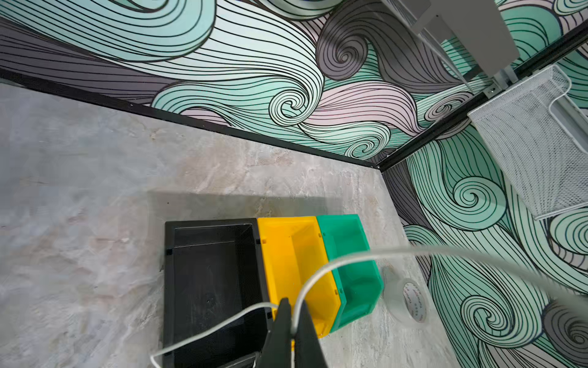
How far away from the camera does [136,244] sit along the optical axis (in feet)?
0.948

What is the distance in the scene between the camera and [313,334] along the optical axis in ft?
0.232

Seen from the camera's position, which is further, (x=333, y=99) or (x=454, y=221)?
(x=454, y=221)

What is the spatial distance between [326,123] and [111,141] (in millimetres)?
464

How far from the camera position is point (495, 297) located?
541 millimetres

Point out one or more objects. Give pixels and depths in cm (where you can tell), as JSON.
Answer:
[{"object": "black bin", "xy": [210, 270], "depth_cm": 32.0}, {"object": "white cable", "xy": [349, 259]}, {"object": "tape roll", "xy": [411, 299], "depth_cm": 47.7}]

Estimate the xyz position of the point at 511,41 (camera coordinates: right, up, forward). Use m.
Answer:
(0.275, 0.172, 0.256)

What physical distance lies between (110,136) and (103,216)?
0.129 m

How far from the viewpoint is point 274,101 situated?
1.549ft

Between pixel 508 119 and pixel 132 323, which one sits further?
pixel 508 119

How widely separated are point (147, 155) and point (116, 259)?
16.0cm

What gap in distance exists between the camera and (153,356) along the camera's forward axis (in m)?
0.245

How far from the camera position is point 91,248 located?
0.262 m

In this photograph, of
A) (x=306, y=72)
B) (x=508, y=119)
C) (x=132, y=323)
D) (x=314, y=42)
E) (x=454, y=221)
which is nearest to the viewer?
(x=132, y=323)

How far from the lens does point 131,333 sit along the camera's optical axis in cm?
24.8

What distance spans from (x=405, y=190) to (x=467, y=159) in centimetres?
19.5

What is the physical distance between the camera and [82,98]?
1.132ft

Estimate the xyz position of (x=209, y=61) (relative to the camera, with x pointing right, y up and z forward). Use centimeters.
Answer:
(-14.3, 21.2, 36.8)
